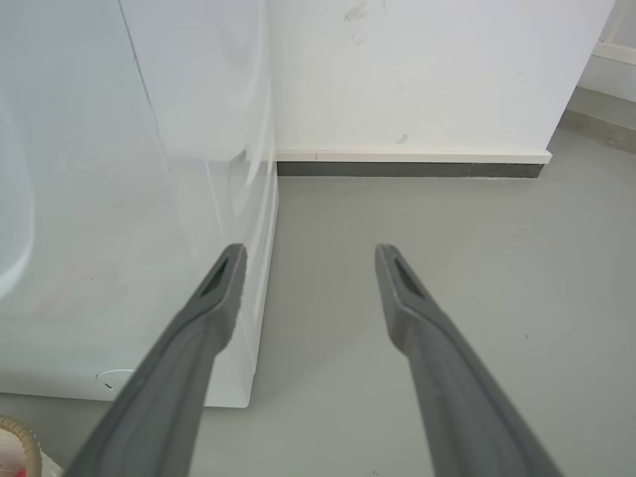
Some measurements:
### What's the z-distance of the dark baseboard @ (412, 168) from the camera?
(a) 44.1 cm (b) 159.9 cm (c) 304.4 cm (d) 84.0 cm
d

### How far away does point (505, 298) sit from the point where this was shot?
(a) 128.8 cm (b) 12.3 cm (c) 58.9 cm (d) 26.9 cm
c

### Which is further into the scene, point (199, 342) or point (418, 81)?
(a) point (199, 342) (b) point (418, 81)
b

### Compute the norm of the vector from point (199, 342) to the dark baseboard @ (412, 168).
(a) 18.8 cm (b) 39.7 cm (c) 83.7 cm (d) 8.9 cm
c

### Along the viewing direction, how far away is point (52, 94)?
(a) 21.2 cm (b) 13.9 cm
b

